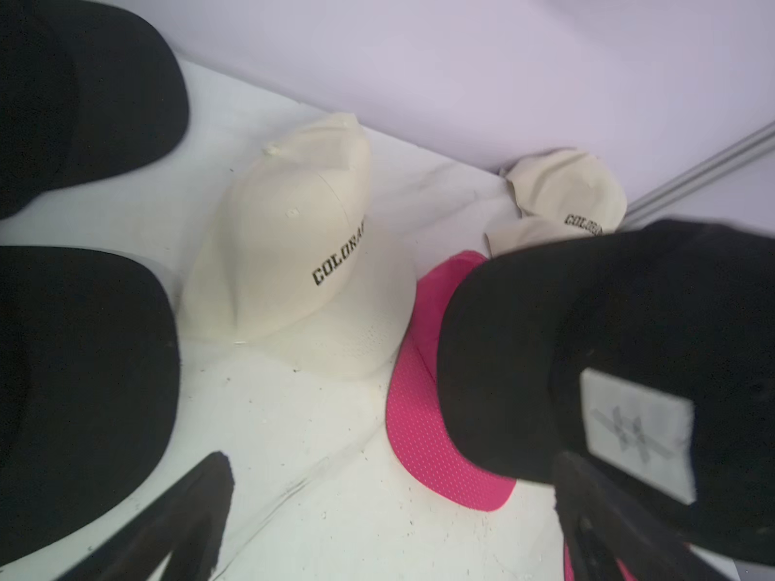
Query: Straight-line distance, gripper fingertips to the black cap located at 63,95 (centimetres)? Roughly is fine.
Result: approx. 37 cm
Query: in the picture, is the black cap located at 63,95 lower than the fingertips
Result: no
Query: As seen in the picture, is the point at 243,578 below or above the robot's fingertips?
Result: below
